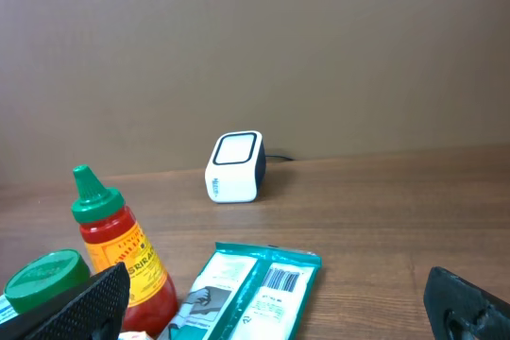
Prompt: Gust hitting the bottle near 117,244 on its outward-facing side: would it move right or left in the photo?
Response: right

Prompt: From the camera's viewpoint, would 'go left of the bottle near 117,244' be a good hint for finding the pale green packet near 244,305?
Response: no

